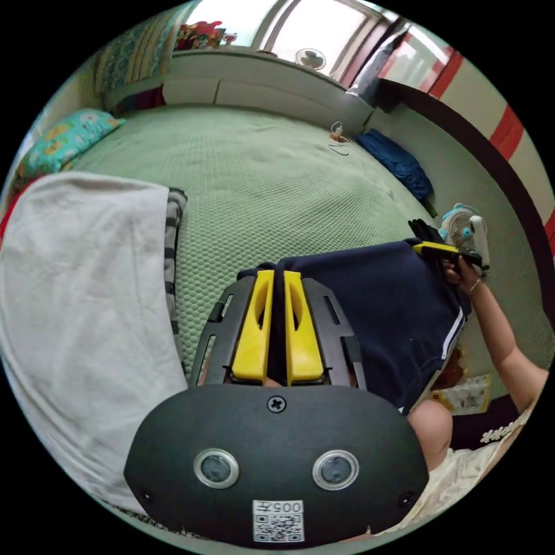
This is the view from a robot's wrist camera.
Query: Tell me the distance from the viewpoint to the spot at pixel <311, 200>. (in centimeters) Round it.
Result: The spot at pixel <311, 200> sits about 31 centimeters away.
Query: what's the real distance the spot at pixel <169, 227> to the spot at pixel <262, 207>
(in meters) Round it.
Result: About 0.15 meters, straight-line.
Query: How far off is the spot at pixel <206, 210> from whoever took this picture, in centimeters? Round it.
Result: Roughly 21 centimeters.
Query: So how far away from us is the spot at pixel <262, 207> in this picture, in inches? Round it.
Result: Approximately 10 inches.
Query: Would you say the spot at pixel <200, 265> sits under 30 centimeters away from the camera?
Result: Yes.
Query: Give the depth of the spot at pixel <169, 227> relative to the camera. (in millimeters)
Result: About 143 millimeters.
